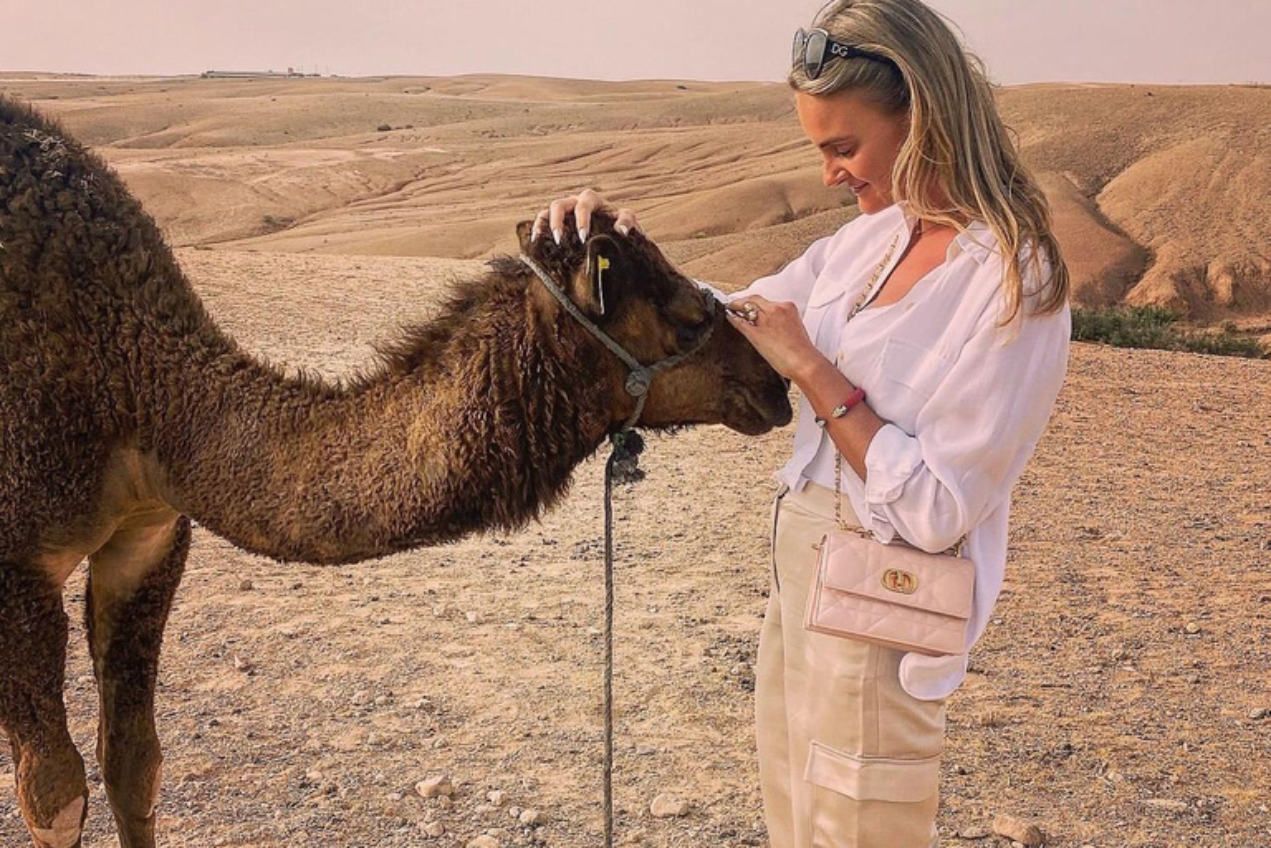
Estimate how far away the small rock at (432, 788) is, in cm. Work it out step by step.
Edge pixels: (415, 790), (453, 782)
Actual size ≈ 15.0 cm
Apparent size = √((453 - 415)² + (790 - 782)²) = 39 px
Focal length ≈ 1230 px
Depth = focal length · actual size / apparent size = 1230 · 15.0 / 39 = 473.1 cm
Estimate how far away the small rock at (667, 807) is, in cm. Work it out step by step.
Edge pixels: (649, 806), (690, 805)
Actual size ≈ 16.0 cm
Apparent size = √((690 - 649)² + (806 - 805)²) = 41 px
Depth = focal length · actual size / apparent size = 1230 · 16.0 / 41 = 480.0 cm
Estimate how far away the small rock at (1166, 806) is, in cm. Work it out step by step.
Edge pixels: (1145, 801), (1187, 808)
Actual size ≈ 16.4 cm
Apparent size = √((1187 - 1145)² + (808 - 801)²) = 43 px
Depth = focal length · actual size / apparent size = 1230 · 16.4 / 43 = 469.1 cm
